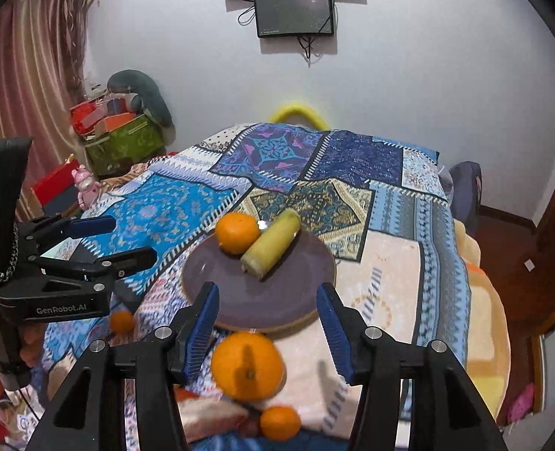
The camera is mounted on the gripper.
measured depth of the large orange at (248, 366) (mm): 164
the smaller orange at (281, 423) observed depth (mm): 144
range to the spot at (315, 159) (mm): 531
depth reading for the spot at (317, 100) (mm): 1156
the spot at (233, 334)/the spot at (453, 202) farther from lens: spot at (453, 202)
